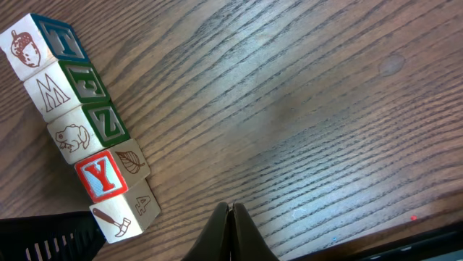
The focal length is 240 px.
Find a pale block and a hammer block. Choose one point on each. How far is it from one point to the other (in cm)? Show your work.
Pale block: at (39, 40), depth ≈ 14.0 cm
Hammer block: at (126, 213), depth ≈ 15.3 cm
Offset across the image ≈ 11.8 cm
Depth offset = 15.3 - 14.0 = 1.3 cm
Distance = √(offset across the image² + depth offset²) = √(11.8² + 1.3²) = 11.9 cm
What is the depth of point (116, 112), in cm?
17.1
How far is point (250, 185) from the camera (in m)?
0.168
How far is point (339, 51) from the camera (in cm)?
14.2
